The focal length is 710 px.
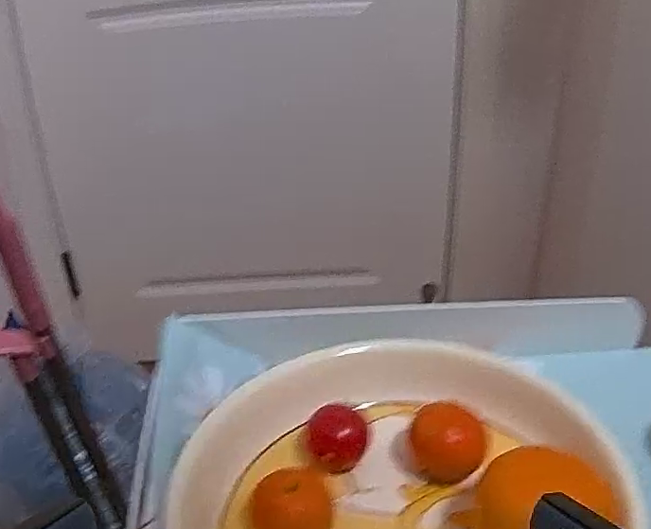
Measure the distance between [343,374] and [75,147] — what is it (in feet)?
3.385

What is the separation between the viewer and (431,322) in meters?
0.381

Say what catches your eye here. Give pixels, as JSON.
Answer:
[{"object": "large orange", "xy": [536, 485]}]

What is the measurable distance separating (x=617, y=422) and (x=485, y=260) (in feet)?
3.597

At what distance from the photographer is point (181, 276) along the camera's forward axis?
140.8 cm

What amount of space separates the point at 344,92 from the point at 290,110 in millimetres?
101

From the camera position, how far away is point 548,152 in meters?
1.293

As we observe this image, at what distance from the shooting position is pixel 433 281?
1.452 meters

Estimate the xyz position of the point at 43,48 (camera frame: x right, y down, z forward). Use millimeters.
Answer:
(-485, -385, 1122)

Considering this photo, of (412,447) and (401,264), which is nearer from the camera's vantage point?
(412,447)

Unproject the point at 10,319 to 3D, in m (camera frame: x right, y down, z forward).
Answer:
(-0.572, 0.090, 1.194)

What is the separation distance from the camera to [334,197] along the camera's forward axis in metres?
1.325

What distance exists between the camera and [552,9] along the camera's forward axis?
1135mm

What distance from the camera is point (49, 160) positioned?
4.065ft

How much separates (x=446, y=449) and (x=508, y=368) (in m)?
0.061

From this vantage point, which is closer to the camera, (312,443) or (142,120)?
(312,443)

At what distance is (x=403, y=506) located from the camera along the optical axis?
0.308 meters

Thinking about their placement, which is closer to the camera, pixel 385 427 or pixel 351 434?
pixel 351 434
